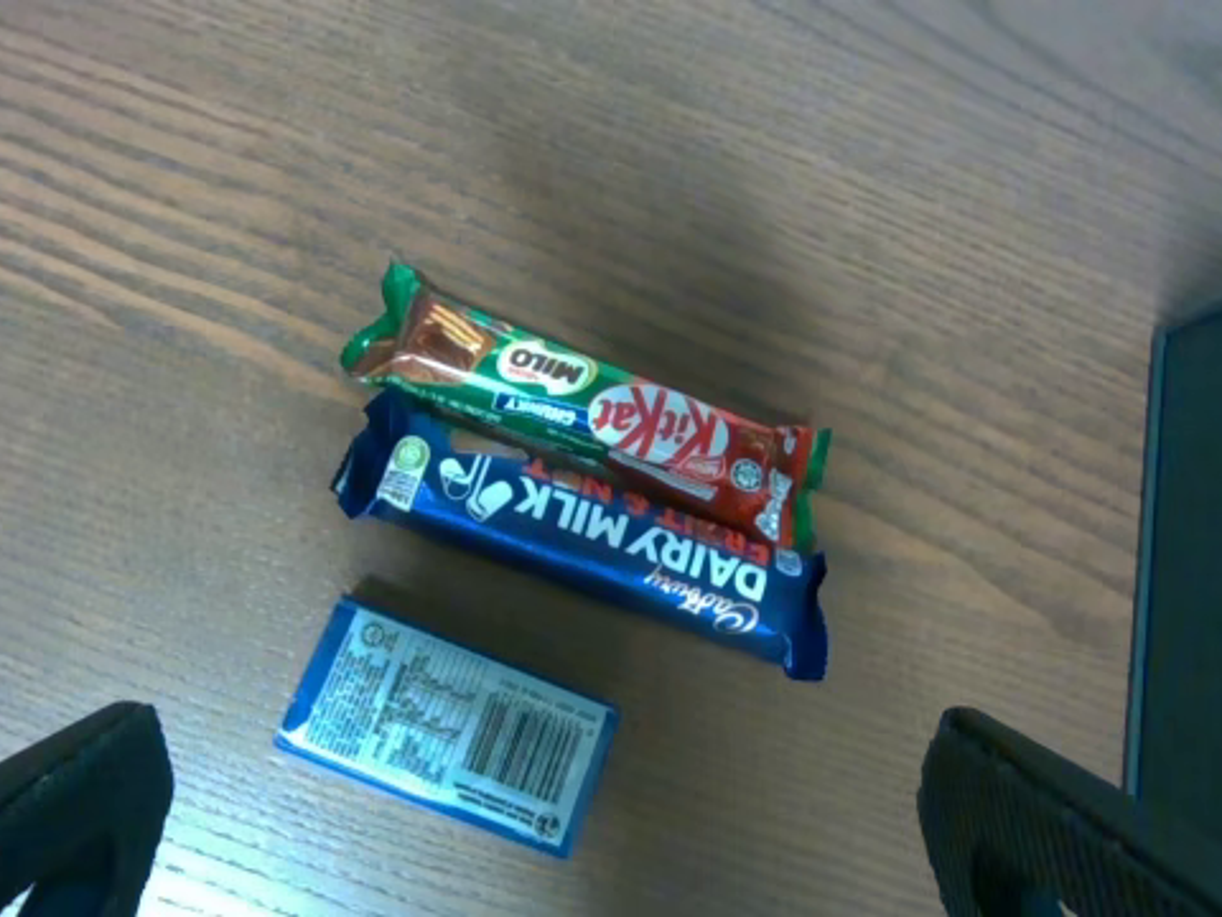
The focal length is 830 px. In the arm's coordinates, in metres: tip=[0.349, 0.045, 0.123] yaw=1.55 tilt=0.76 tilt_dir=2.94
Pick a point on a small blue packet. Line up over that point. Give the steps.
Small blue packet: pixel (416, 714)
Spot straight below the gripper: (452, 725)
Error right in the image ≈ -0.009 m
Error up in the image ≈ 0.003 m
Image right, in the arm's axes = (cos(yaw), sin(yaw)) = (cos(1.55), sin(1.55)) = (0.021, 1.000)
Image up, in the arm's axes = (-sin(yaw), cos(yaw)) = (-1.000, 0.021)
Move = error right · image right + error up · image up = -0.009 · (0.021, 1.000) + 0.003 · (-1.000, 0.021) = (-0.003, -0.009) m
New position = tip + move = (0.349, 0.045) + (-0.003, -0.009) = (0.346, 0.036) m
Length of the move = √((-0.003)² + (-0.009)²) = 0.009 m
Lined up before the move (within 0.02 m)? 0.009 < 0.02, so yes
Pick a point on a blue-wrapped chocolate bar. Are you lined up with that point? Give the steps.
Blue-wrapped chocolate bar: pixel (444, 482)
Spot straight below the gripper: (452, 725)
Error right in the image ≈ -0.004 m
Error up in the image ≈ 0.062 m
Image right, in the arm's axes = (cos(yaw), sin(yaw)) = (cos(1.55), sin(1.55)) = (0.021, 1.000)
Image up, in the arm's axes = (-sin(yaw), cos(yaw)) = (-1.000, 0.021)
Move = error right · image right + error up · image up = -0.004 · (0.021, 1.000) + 0.062 · (-1.000, 0.021) = (-0.062, -0.003) m
New position = tip + move = (0.349, 0.045) + (-0.062, -0.003) = (0.287, 0.042) m
Length of the move = √((-0.062)² + (-0.003)²) = 0.062 m
Lined up (within 0.02 m)? 0.062 ≥ 0.02, so no
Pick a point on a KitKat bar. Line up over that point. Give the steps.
KitKat bar: pixel (726, 467)
Spot straight below the gripper: (452, 725)
Error right in the image ≈ 0.074 m
Error up in the image ≈ 0.070 m
Image right, in the arm's axes = (cos(yaw), sin(yaw)) = (cos(1.55), sin(1.55)) = (0.021, 1.000)
Image up, in the arm's axes = (-sin(yaw), cos(yaw)) = (-1.000, 0.021)
Move = error right · image right + error up · image up = 0.074 · (0.021, 1.000) + 0.070 · (-1.000, 0.021) = (-0.068, 0.075) m
New position = tip + move = (0.349, 0.045) + (-0.068, 0.075) = (0.281, 0.120) m
Length of the move = √((-0.068)² + 0.075²) = 0.101 m
Lined up before the move (within 0.02 m)? 0.101 ≥ 0.02, so no
